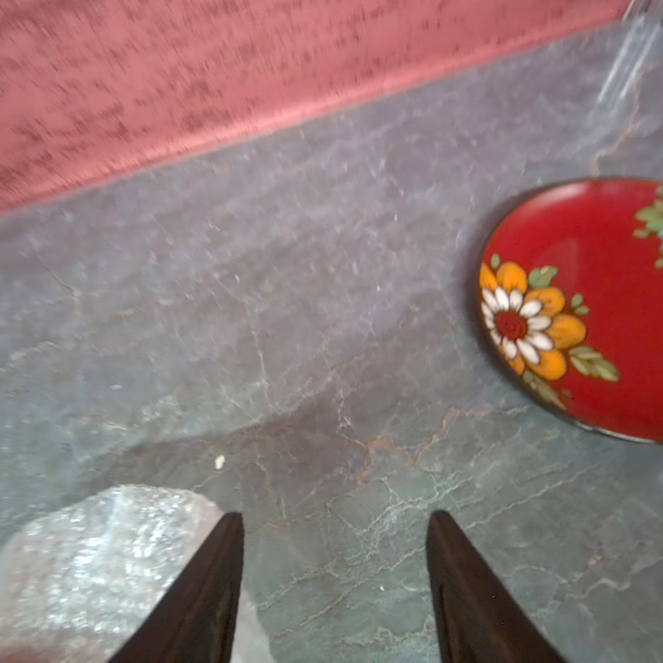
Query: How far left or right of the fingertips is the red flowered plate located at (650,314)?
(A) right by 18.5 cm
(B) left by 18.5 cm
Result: A
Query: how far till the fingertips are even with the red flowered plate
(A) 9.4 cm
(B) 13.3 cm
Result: B
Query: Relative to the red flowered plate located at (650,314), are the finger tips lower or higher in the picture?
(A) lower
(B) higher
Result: A
